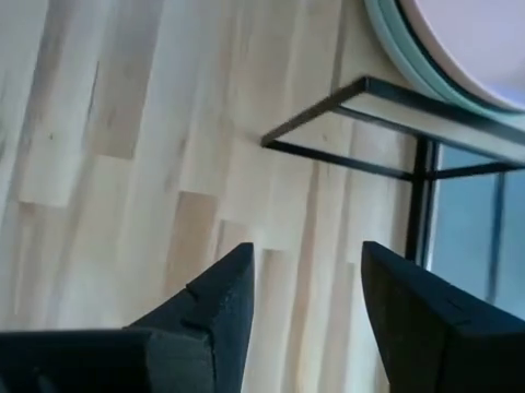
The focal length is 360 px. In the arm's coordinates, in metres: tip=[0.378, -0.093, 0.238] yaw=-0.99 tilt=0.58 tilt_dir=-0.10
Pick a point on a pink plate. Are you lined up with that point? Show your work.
Pink plate: at (523, 49)
Going straight down, the gripper lands at: (191, 235)
Error right in the picture ~ 0.204 m
Error up in the picture ~ 0.135 m
Picture right, in the arm's axes = (cos(yaw), sin(yaw)) = (cos(-0.99), sin(-0.99)) = (0.549, -0.836)
Picture up, in the arm's axes = (-sin(yaw), cos(yaw)) = (0.836, 0.549)
Move = error right * picture right + error up * picture up = 0.204 * (0.549, -0.836) + 0.135 * (0.836, 0.549) = (0.225, -0.096) m
Goal = tip + move = (0.378, -0.093) + (0.225, -0.096) = (0.603, -0.189) m
Length of the move = sqrt(0.225**2 + (-0.096)**2) = 0.245 m
Lined up (within 0.02 m)? 0.245 >= 0.02, so no
